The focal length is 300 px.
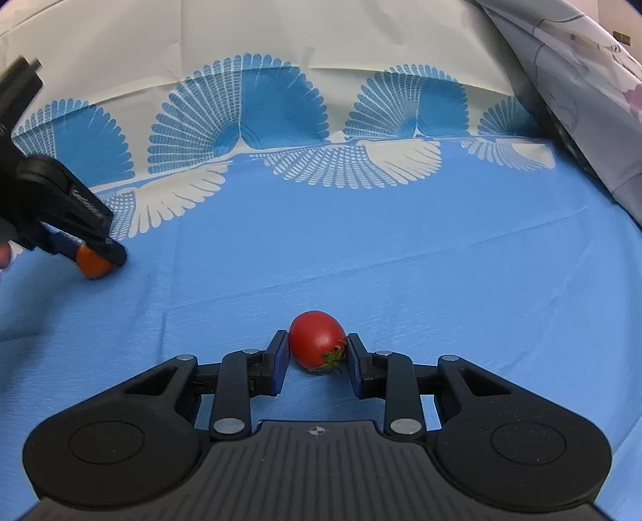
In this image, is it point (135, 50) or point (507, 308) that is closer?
point (507, 308)

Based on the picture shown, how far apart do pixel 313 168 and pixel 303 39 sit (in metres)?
0.207

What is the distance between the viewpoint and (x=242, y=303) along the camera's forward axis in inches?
7.63

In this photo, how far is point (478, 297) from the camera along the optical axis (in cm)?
19.0

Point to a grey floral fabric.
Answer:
(581,80)

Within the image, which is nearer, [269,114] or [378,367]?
[378,367]

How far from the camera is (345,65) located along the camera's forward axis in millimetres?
368

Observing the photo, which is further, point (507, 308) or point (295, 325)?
point (507, 308)

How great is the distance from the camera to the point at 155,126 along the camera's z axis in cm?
33.6

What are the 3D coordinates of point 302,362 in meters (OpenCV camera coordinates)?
(-0.007, 0.043, 0.133)

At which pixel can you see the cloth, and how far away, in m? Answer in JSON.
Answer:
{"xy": [401, 259], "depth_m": 0.222}

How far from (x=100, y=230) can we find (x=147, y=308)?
2.61 inches

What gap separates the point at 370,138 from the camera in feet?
1.377

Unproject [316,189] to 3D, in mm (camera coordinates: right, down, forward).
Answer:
(-2, -82, 306)

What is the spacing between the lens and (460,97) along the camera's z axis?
0.438 m

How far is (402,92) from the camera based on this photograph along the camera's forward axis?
0.412 m

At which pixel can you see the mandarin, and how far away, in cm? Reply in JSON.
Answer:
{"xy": [93, 265], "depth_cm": 19.9}

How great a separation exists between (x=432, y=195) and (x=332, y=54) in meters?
0.262

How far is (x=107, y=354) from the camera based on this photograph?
159 mm

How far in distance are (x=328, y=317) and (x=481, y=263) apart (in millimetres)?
150

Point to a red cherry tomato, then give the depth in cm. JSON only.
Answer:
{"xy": [315, 338], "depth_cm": 12.9}
